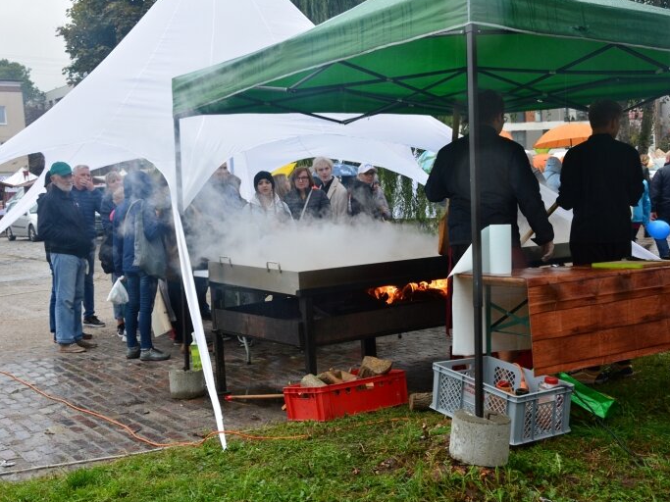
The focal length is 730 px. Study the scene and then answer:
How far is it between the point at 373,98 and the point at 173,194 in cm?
224

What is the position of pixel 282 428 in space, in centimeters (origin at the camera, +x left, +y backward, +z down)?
(37, -515, 125)

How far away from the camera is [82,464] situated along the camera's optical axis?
4950 millimetres

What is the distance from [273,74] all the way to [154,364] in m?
4.05

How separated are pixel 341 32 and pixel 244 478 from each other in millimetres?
2634

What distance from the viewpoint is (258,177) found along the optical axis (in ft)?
29.6

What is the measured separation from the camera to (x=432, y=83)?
6.96 metres

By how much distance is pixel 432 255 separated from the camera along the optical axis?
7.04m

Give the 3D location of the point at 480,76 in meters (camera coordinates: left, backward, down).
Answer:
(-1.32, -6.64, -1.59)

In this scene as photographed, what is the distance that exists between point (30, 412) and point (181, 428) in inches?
62.2

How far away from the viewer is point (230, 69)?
5.47 meters

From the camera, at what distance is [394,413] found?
523 centimetres

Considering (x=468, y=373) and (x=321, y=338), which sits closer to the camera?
(x=468, y=373)

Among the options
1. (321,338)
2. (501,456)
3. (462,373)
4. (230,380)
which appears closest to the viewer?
(501,456)

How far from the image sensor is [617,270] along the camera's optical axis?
442cm

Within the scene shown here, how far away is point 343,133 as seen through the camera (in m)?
9.07

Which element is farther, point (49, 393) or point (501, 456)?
point (49, 393)

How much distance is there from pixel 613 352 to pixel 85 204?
7.39 m

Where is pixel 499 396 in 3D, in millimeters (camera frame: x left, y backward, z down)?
(-952, -4208, 841)

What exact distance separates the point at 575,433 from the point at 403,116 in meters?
5.70

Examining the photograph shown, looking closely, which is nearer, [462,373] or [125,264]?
[462,373]

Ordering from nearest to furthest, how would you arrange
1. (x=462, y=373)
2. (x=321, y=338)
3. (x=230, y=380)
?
(x=462, y=373)
(x=321, y=338)
(x=230, y=380)

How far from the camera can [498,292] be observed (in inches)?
182
